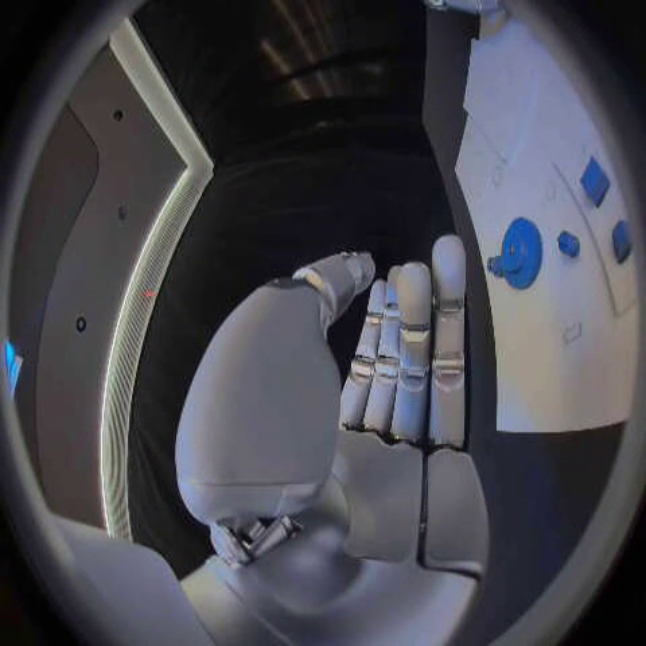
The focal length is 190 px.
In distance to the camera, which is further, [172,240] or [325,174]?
[172,240]

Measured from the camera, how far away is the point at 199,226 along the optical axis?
3.377ft

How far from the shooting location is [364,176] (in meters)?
0.635

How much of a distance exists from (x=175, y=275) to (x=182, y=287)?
19.5 centimetres

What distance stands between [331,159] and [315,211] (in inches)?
10.92

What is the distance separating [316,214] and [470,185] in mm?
554

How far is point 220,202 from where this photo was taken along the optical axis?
1.005m

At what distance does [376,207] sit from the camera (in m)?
0.593

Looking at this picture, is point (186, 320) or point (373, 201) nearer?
point (373, 201)

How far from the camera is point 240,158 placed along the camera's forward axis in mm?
1085

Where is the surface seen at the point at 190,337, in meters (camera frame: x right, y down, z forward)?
(-0.705, 0.054, 0.803)

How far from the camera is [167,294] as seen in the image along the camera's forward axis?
1.014m

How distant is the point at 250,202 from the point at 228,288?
1.358 ft

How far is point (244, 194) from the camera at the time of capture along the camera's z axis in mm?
916

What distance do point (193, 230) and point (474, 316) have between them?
5.108ft

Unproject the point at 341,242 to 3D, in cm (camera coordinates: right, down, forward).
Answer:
(5.5, -23.1, 62.4)

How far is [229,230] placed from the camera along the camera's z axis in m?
0.873

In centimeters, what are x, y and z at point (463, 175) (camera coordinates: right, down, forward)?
(26.9, -23.3, 25.2)

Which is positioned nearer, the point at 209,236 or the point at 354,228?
the point at 354,228

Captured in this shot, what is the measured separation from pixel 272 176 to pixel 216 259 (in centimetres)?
47.3

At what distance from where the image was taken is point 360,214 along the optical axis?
605 mm
